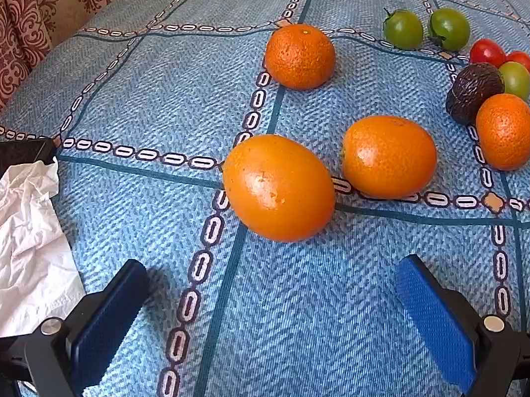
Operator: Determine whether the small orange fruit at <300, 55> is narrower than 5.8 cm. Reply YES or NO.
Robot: YES.
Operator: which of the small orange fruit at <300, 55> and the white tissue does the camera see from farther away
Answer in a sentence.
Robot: That's the small orange fruit.
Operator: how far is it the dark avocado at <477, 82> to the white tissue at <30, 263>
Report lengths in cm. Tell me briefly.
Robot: ~23.3 cm
